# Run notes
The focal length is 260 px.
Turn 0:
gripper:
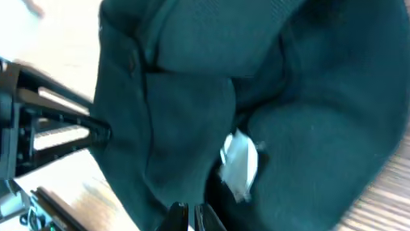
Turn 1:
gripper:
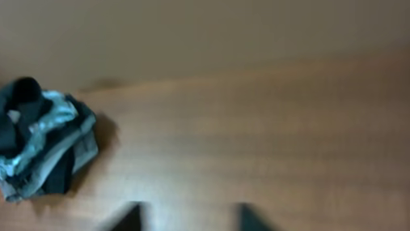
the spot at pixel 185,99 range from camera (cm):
63.9
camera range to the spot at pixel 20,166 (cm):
53.3
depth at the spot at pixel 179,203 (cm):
47.7
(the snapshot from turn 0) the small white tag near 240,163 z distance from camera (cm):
19.0
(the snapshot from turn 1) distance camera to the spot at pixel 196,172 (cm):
50.4
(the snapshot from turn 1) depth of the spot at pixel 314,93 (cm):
52.1
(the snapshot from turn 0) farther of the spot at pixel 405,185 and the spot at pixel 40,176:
spot at pixel 40,176
